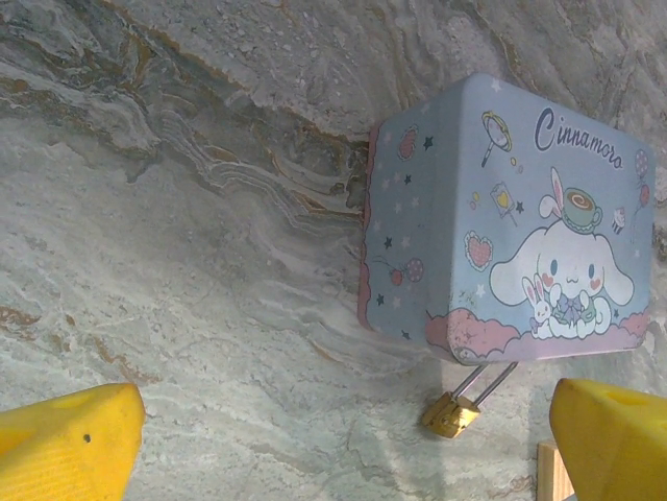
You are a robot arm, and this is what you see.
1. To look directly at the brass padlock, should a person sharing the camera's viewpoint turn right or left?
right
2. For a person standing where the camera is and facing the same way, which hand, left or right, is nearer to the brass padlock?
right
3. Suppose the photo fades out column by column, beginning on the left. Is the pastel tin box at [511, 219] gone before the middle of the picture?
no
